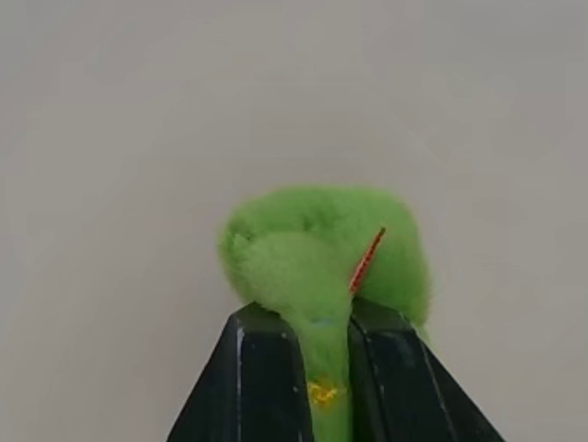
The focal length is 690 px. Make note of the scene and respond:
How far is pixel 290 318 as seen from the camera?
0.084 m

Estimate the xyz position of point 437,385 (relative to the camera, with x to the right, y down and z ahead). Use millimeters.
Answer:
(15, 17, 71)

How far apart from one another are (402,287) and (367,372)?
1.07 inches

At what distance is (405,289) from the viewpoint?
0.322 ft

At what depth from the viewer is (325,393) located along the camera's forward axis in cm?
7.6

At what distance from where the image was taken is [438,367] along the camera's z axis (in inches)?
2.93

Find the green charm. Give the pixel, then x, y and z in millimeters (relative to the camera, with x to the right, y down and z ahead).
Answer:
(323, 250), at (4, 4, 95)

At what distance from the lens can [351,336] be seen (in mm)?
81

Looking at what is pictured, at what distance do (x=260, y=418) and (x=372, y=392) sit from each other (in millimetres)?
12

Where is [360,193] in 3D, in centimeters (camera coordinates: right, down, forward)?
(1.0, -0.4, 10.5)

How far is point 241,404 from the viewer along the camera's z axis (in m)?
0.067

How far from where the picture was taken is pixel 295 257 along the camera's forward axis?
0.093 metres

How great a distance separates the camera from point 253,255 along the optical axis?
0.311ft
